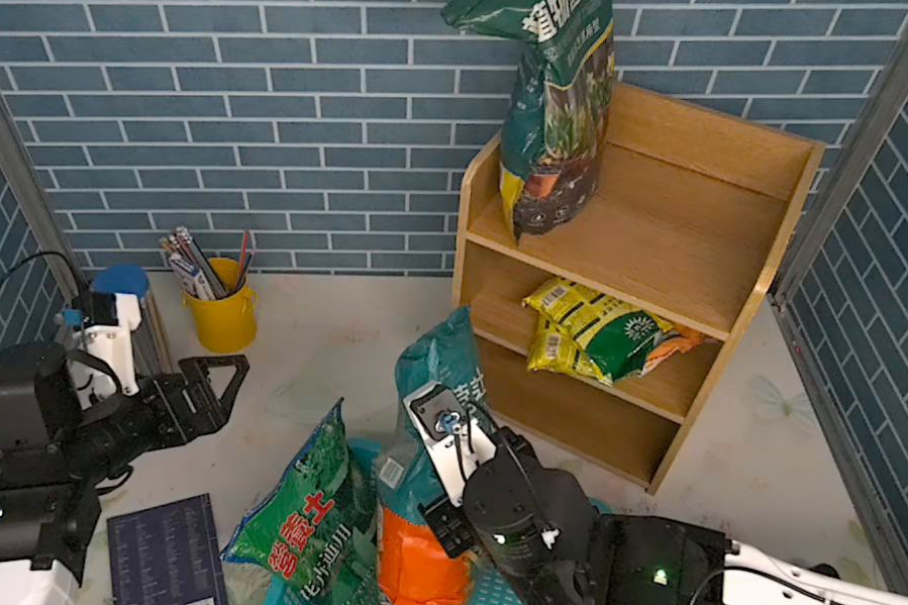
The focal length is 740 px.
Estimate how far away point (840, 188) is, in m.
1.096
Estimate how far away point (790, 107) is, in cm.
102.0
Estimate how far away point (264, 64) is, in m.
0.970
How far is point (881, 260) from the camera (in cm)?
104.1
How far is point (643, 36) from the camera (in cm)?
94.3
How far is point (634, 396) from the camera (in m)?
0.890
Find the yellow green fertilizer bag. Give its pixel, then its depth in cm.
(571, 327), 89.1 cm
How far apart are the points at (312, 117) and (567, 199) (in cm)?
41.8
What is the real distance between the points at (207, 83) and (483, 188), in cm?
42.5
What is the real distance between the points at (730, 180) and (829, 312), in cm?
39.3
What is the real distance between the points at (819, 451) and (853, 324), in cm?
20.2
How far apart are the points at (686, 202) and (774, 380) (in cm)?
40.9
